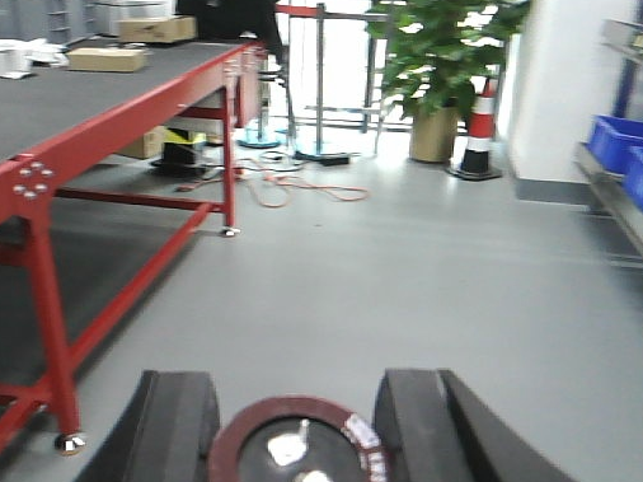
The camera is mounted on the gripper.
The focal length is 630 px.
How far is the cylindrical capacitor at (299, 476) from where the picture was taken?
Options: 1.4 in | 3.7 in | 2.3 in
3.7 in
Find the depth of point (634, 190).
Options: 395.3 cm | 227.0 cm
227.0 cm
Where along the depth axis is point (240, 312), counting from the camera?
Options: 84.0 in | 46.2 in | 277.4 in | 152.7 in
84.0 in
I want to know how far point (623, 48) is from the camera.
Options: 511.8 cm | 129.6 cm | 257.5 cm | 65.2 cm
257.5 cm
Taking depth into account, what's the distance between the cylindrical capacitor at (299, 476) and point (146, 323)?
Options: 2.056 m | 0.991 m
2.056 m
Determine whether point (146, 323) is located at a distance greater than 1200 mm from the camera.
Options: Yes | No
Yes
